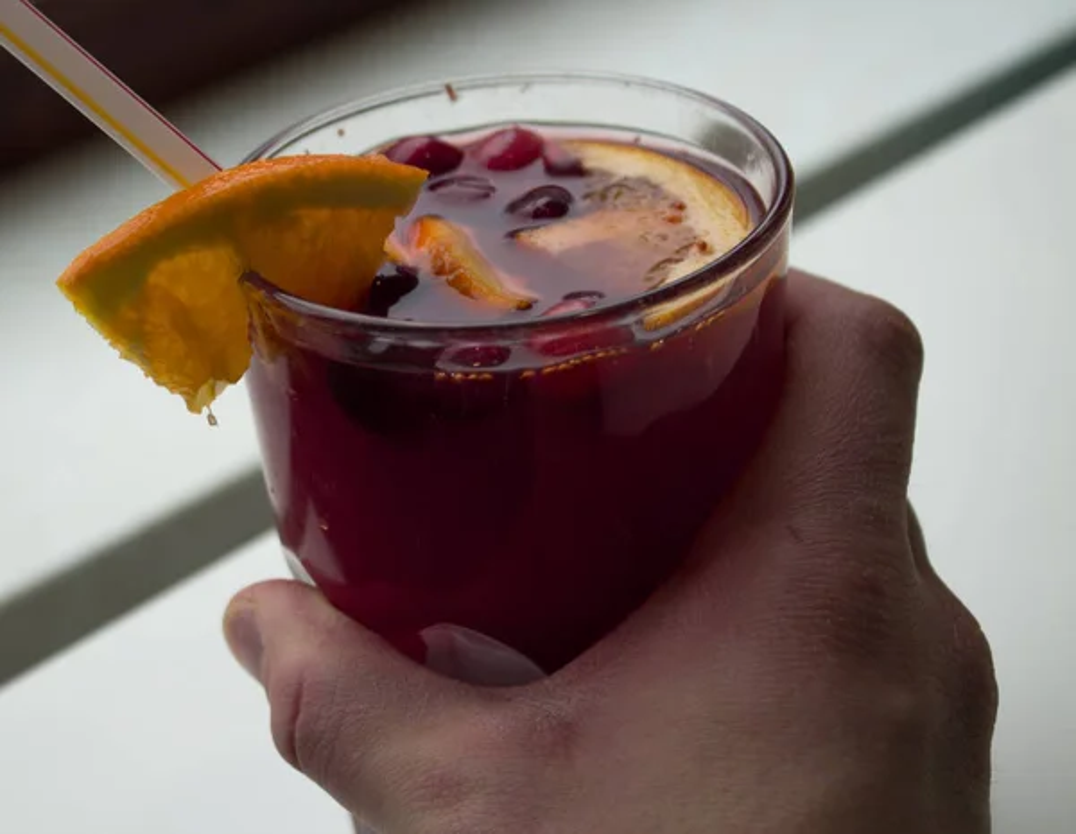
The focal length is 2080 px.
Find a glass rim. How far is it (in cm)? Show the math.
Position in the image: (598, 314)
Endpoints: (248, 277), (791, 191)
Apparent span = sqrt((791 - 248)^2 + (277 - 191)^2) = 550 px
Actual span ≈ 8.0 cm
Distance from the camera = focal length * actual span / apparent span = 2080 * 8.0 / 550 = 30.3 cm
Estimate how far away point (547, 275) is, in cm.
31.6
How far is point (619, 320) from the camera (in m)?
0.289
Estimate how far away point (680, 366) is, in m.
0.304
